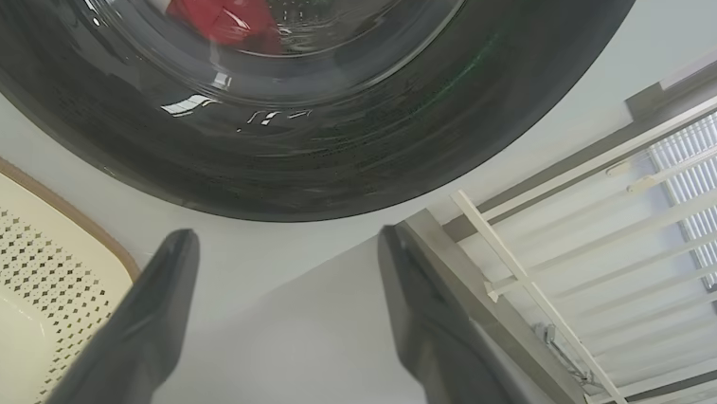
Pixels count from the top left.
Q: Is the separation between the spot at pixel x=284, y=274 and the camera under 700 mm? True or false?
A: true
Q: Along the viewing direction, how far away is the spot at pixel x=135, y=83 in millimeters?
A: 337 mm
Q: Am I right that the spot at pixel x=647, y=247 is closer to the camera than the spot at pixel x=151, y=5, or not? True or false?
A: false
